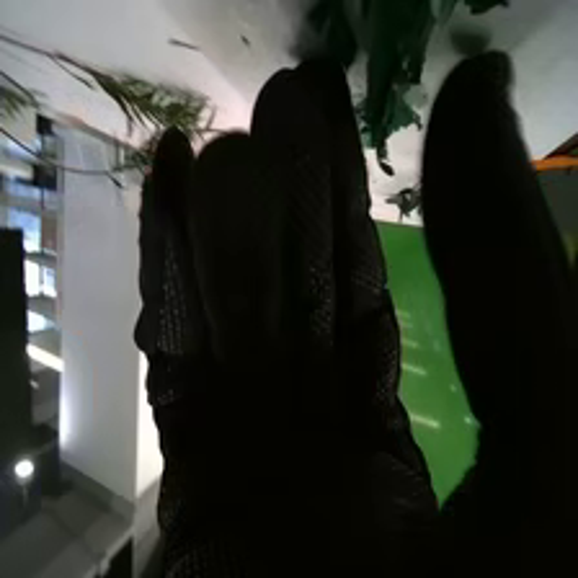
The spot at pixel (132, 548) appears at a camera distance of 283 centimeters.
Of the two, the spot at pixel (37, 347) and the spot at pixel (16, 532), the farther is the spot at pixel (37, 347).
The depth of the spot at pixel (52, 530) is 266 centimeters.
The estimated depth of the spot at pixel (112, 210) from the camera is 274 centimeters.
